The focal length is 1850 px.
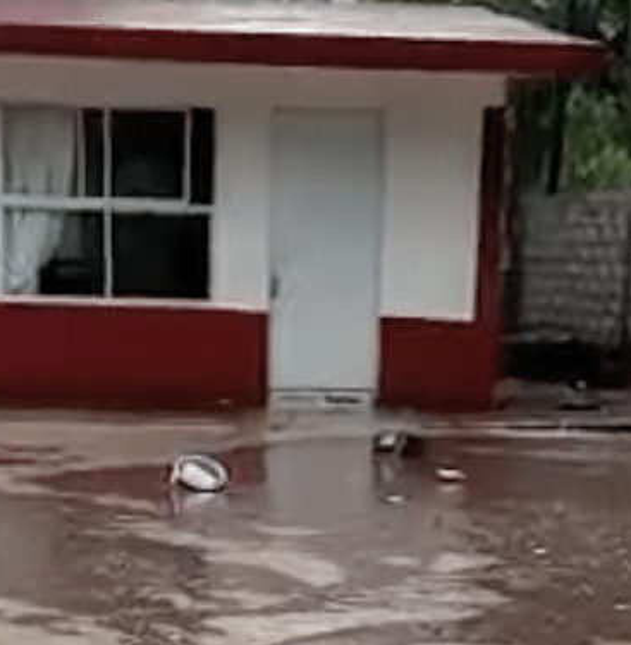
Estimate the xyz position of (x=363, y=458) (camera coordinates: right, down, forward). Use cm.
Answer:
(27, 77, 1041)

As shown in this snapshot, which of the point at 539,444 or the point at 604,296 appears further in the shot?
the point at 604,296

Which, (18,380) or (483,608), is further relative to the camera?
(18,380)

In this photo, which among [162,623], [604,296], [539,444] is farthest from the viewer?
[604,296]

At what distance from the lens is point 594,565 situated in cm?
793

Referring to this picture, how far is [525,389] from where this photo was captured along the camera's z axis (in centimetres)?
1328

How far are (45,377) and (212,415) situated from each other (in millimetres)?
1212

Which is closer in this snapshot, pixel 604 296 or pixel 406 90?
pixel 406 90

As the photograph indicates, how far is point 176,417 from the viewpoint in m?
11.7

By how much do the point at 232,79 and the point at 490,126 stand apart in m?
1.71

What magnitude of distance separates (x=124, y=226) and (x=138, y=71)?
1.02 meters

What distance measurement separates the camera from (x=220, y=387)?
12.2 metres

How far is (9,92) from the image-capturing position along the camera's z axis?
39.6ft

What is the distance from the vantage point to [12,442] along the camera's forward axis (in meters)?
10.5

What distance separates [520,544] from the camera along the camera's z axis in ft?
27.2

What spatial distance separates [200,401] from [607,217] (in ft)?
19.8

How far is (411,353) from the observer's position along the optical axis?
12226 mm

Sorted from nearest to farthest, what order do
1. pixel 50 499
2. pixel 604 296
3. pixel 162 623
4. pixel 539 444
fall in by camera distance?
1. pixel 162 623
2. pixel 50 499
3. pixel 539 444
4. pixel 604 296

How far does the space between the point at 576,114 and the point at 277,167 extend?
24.8ft

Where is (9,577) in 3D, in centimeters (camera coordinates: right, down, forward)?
(-122, 102, 739)

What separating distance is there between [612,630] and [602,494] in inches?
108

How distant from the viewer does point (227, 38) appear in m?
11.4

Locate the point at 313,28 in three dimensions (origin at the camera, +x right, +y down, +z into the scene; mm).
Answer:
(-11, -1872, 11767)
